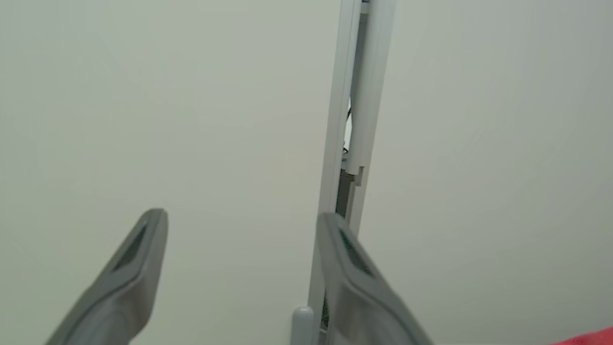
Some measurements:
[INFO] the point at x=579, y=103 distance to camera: 70.4 cm
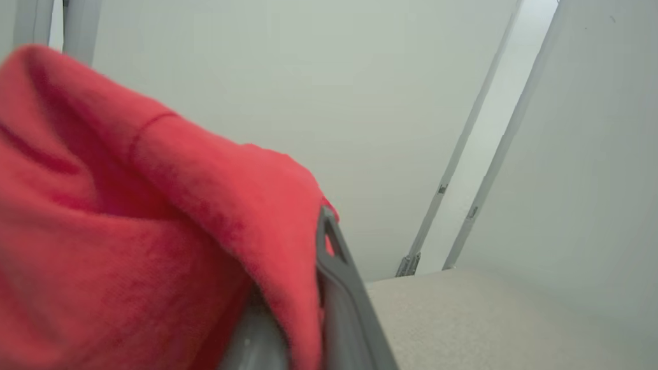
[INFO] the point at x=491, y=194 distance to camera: 94.3 cm
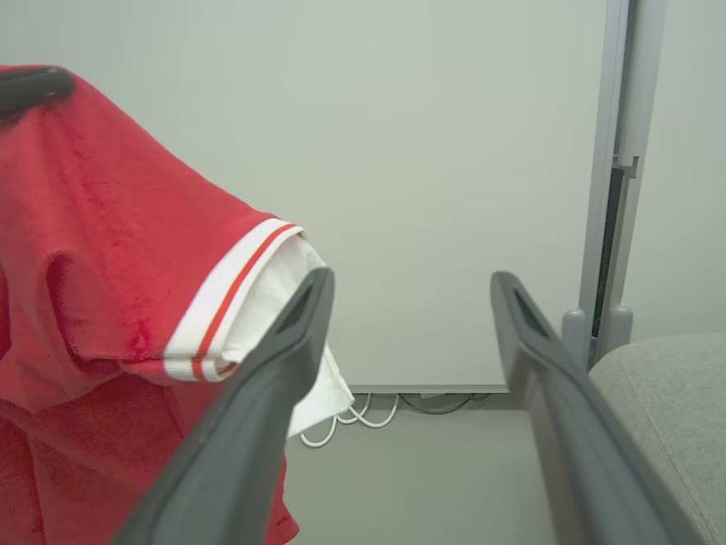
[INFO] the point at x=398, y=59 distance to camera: 56.1 cm
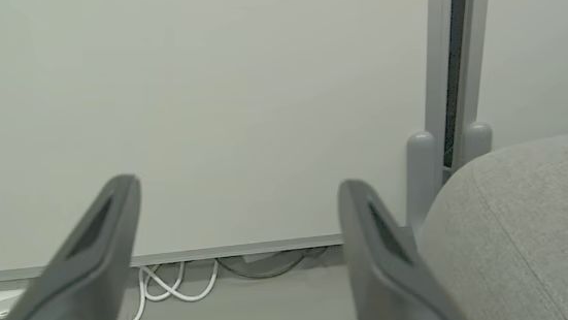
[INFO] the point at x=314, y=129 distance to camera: 72.7 cm
